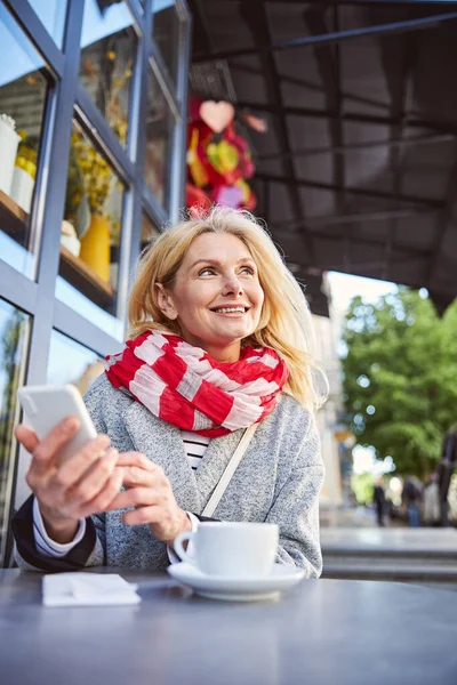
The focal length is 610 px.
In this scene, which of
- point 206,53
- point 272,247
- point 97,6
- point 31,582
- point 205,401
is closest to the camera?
point 31,582

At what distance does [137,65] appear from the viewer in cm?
350

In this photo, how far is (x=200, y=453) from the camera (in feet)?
5.20

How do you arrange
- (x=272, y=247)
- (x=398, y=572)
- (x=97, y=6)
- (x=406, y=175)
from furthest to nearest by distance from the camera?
(x=406, y=175)
(x=398, y=572)
(x=97, y=6)
(x=272, y=247)

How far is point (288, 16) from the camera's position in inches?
188

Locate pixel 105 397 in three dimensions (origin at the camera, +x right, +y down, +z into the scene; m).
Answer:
(-0.33, 0.15, 1.64)

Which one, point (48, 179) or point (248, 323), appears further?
point (48, 179)

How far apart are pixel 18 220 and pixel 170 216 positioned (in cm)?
209

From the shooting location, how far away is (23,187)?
7.08 feet

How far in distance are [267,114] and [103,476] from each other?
5.87 metres

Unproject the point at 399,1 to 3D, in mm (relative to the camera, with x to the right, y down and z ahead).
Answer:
(1229, -2453, 4375)

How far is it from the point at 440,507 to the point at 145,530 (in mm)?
10269

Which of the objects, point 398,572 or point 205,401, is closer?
point 205,401

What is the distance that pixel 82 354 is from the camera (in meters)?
2.60

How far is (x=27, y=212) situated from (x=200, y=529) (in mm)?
1655

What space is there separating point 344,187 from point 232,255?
5478 mm

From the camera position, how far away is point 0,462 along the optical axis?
2031 millimetres

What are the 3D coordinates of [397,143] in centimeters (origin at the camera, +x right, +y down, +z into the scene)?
(161, -191, 582)

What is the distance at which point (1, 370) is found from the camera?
2035mm

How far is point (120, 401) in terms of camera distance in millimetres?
1625

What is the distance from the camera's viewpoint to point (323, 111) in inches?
230

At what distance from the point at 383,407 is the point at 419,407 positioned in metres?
1.15

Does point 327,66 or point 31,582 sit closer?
point 31,582
